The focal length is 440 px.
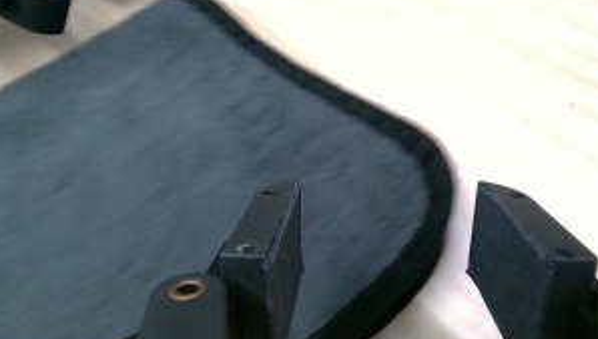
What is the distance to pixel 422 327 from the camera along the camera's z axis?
0.12 meters

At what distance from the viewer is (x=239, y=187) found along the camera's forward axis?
0.538ft

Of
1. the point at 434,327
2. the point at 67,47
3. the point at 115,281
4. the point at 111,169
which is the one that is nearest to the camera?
the point at 434,327

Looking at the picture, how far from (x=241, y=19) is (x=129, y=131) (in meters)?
0.09

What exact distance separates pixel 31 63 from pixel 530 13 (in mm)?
252

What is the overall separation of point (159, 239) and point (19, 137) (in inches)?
3.45

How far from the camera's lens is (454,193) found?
0.487 ft

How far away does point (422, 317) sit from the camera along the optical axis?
4.91 inches

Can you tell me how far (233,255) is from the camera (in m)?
0.07

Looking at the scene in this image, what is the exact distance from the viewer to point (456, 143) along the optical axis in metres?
0.16

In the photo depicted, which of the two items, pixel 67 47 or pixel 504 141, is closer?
pixel 504 141

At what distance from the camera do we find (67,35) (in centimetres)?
25.1

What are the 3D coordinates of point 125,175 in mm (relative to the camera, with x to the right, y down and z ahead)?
(-67, 3, 178)

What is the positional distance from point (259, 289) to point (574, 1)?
21.6 centimetres

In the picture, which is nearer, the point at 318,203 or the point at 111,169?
the point at 318,203

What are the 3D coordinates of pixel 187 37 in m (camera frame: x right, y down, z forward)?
(-0.053, -0.064, 0.220)

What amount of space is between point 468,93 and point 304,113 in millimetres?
69

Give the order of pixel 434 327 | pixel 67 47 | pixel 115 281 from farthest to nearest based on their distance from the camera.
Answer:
pixel 67 47 > pixel 115 281 > pixel 434 327

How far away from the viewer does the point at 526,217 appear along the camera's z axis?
7.7 cm

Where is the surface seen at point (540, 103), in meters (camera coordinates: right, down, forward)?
(0.097, -0.027, 0.166)

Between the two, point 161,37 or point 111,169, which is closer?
point 111,169

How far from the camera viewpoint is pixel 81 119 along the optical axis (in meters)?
0.20

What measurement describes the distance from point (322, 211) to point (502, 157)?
0.07 m
